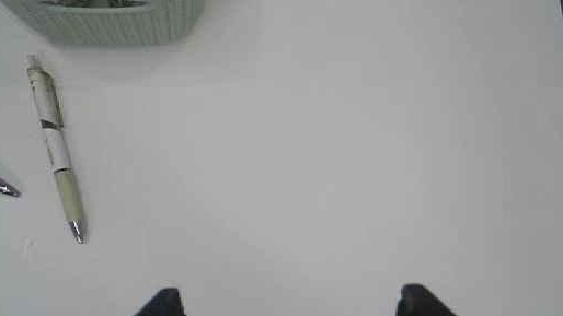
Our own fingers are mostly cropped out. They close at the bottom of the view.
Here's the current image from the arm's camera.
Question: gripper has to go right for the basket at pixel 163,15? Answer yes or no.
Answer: no

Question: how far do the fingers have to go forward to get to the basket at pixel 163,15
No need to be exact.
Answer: approx. 11 in

